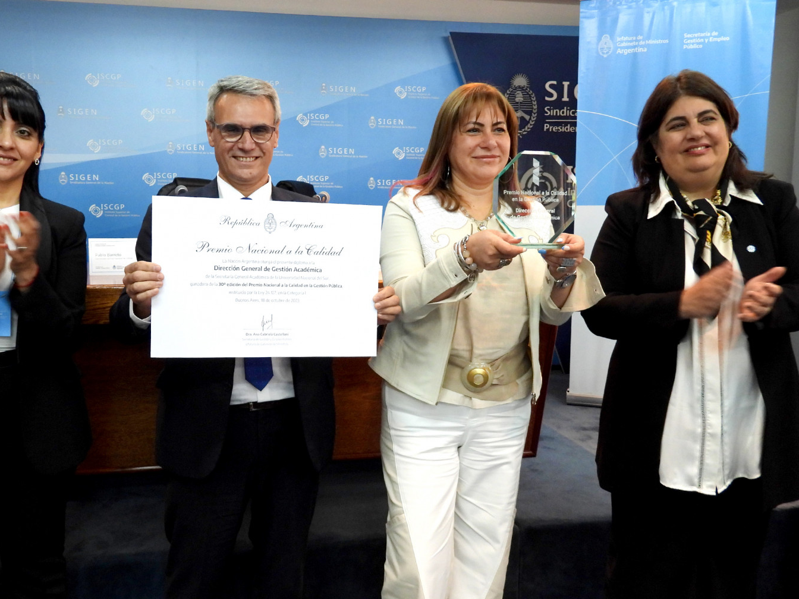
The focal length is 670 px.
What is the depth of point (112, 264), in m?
2.432
